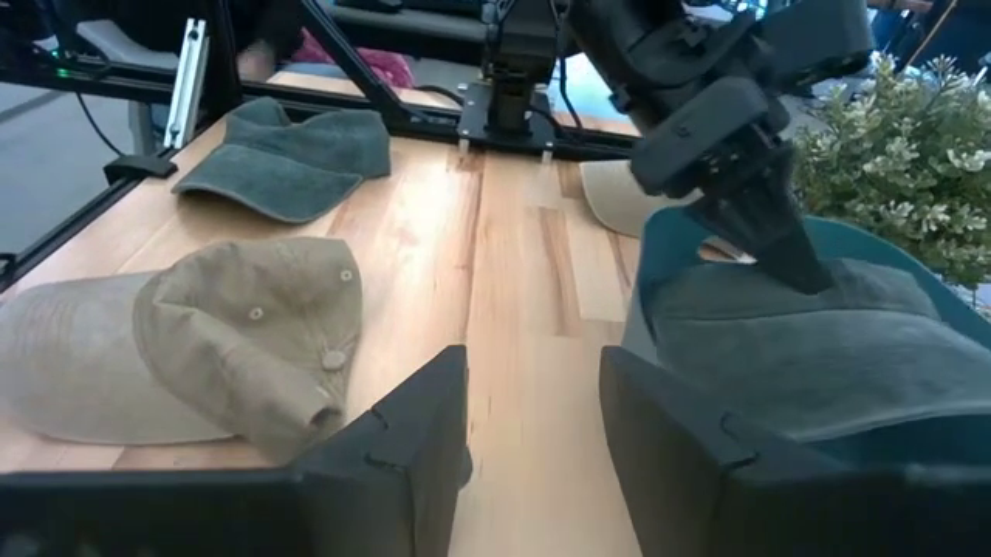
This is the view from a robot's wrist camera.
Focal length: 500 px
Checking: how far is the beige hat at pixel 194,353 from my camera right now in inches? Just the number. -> 10.5
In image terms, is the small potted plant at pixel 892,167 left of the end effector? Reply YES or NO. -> NO
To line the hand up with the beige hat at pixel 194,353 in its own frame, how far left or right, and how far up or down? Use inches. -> left 6.8, then down 2.9
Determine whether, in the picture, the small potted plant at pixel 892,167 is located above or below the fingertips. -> above
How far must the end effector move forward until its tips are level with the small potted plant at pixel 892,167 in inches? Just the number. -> 9.5
